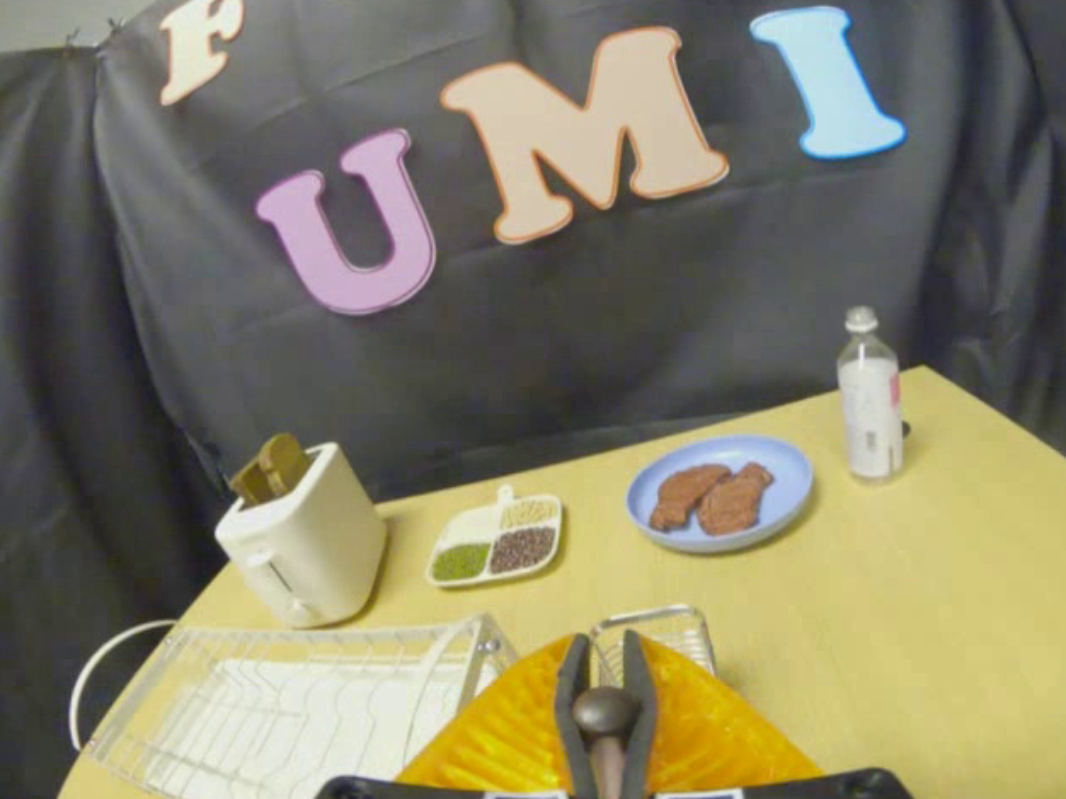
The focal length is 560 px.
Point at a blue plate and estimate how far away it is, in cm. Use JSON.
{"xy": [729, 448], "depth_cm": 66.4}
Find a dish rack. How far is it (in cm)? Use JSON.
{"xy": [298, 709], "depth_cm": 41.0}
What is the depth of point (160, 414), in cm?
86.4
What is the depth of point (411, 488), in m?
1.013
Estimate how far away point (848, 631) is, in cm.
38.2
